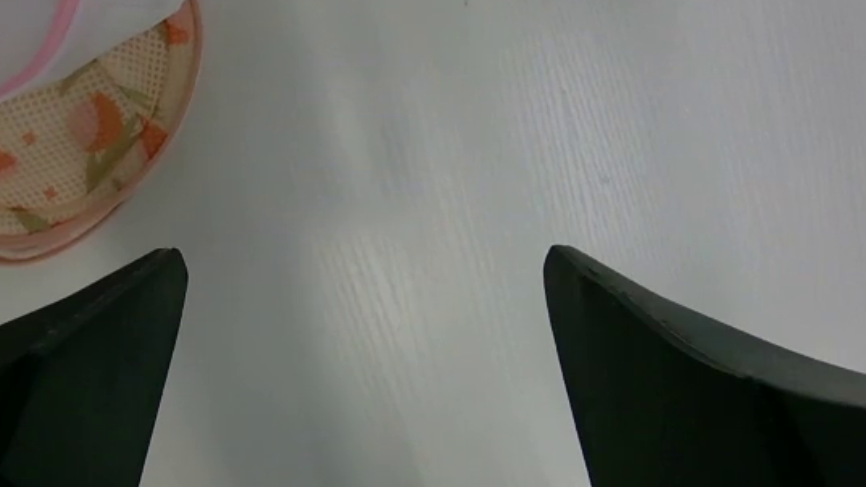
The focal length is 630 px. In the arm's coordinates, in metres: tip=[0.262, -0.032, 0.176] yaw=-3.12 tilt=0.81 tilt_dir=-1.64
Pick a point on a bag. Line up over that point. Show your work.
Bag: at (76, 142)
Going straight down, the gripper lands at: (335, 200)
Offset right in the image ≈ -0.115 m
Offset up in the image ≈ 0.028 m
Image right, in the arm's axes = (cos(yaw), sin(yaw)) = (cos(-3.12), sin(-3.12)) = (-1.000, -0.022)
Image up, in the arm's axes = (-sin(yaw), cos(yaw)) = (0.022, -1.000)
Move = offset right × image right + offset up × image up = -0.115 × (-1.000, -0.022) + 0.028 × (0.022, -1.000) = (0.116, -0.025) m
New position = tip + move = (0.262, -0.032) + (0.116, -0.025) = (0.378, -0.057) m
Distance to move = √(0.116² + (-0.025)²) = 0.119 m
Lined up to begin with (within 0.02 m)? 0.119 ≥ 0.02, so no
